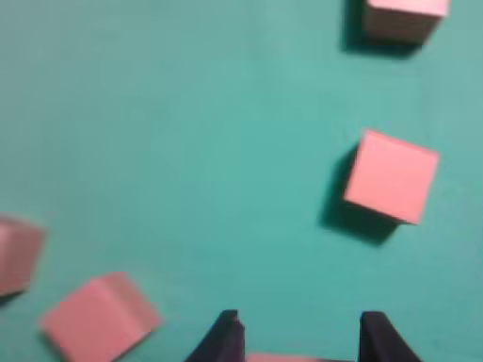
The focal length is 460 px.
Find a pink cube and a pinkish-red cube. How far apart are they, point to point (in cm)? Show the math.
Pink cube: pixel (107, 316), depth ≈ 18.5 cm
Pinkish-red cube: pixel (22, 238), depth ≈ 19.2 cm
Difference across the image ≈ 4.9 cm
Depth difference = 19.2 - 18.5 = 0.7 cm
Straight-line distance = √(difference across the image² + depth difference²) = √(4.9² + 0.7²) = 4.9 cm
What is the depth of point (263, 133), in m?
0.216
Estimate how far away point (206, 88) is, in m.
0.216
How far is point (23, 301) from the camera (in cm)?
21.0
